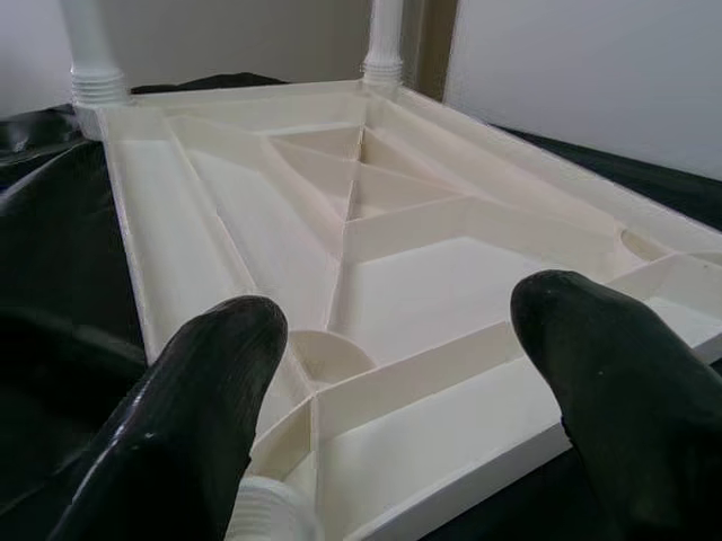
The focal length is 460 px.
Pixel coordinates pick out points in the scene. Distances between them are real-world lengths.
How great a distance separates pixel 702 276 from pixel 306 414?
0.19 meters

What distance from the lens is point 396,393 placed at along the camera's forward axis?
0.529 feet

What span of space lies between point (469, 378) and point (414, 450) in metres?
0.04

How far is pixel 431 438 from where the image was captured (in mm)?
155

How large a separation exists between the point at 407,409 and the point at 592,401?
100 millimetres

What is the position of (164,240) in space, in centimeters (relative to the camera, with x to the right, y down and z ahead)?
(-10.2, -1.3, 23.5)

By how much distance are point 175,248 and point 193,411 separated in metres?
0.18

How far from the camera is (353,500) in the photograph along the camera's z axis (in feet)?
0.44

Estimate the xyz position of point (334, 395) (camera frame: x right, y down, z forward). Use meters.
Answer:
(-0.009, 0.042, 0.148)

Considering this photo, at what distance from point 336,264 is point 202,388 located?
0.585 feet

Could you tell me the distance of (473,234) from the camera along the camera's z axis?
0.28 m

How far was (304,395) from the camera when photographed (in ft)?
0.50

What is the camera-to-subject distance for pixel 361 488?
0.450 ft

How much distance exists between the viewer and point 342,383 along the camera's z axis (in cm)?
14.8

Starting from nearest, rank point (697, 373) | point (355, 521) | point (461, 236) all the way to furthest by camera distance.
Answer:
point (697, 373) < point (355, 521) < point (461, 236)

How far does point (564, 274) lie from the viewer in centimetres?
9.4

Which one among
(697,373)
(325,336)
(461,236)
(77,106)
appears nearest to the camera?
(697,373)

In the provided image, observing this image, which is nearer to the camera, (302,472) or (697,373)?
(697,373)

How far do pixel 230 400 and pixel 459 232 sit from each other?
0.755ft

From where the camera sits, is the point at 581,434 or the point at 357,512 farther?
the point at 357,512

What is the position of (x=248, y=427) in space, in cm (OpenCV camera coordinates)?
(-2.0, 2.8, 7.9)

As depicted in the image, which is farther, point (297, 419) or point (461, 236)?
point (461, 236)

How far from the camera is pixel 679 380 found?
0.200 ft
